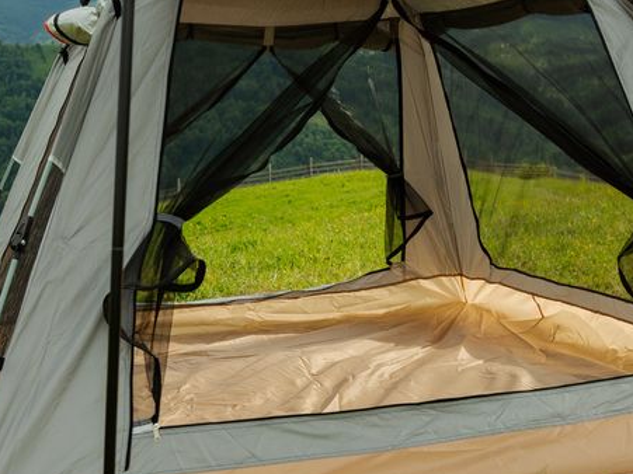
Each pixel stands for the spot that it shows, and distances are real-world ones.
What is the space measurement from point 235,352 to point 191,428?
1.33 metres

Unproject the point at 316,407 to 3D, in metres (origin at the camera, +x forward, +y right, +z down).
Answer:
(3.25, 0.00, 0.63)

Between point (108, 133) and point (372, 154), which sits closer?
point (108, 133)

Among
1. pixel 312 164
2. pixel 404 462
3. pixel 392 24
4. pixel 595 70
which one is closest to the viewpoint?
pixel 404 462

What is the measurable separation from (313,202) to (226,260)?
2561mm

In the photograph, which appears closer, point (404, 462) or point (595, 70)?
point (404, 462)

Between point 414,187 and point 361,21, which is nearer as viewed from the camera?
point 361,21

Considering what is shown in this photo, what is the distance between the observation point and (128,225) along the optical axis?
269 centimetres

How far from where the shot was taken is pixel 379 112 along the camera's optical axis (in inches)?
167

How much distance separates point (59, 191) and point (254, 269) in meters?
2.87

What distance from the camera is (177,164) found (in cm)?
286

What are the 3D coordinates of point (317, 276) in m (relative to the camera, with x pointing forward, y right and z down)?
(5.21, 0.01, 0.24)

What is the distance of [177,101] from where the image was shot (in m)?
2.89

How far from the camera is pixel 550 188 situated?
3743mm

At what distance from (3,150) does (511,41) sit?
73.6 meters

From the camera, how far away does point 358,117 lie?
13.5 feet

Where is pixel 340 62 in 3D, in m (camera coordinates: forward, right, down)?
(3.16, 0.09, -0.63)

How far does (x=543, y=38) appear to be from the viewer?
11.0 feet

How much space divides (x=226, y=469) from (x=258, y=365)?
119cm

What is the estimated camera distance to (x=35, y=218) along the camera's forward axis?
9.44ft

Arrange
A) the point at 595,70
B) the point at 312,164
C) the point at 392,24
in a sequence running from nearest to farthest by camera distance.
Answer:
the point at 595,70
the point at 392,24
the point at 312,164

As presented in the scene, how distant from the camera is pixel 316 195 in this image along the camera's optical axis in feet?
27.4

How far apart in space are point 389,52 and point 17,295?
7.29ft
